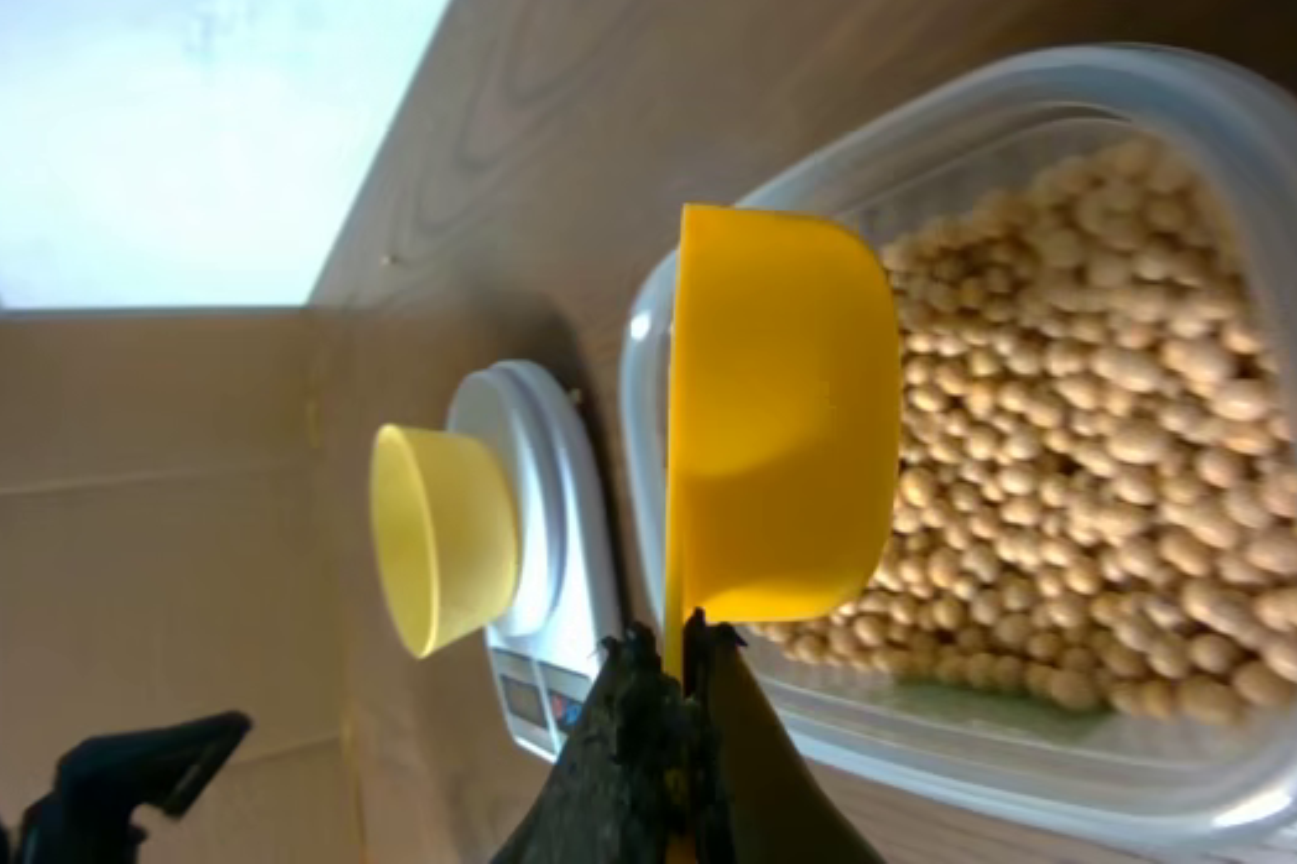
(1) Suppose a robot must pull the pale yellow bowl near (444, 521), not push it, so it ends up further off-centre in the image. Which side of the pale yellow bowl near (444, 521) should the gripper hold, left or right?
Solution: Left
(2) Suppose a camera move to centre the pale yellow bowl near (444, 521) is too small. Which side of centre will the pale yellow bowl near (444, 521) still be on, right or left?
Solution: Left
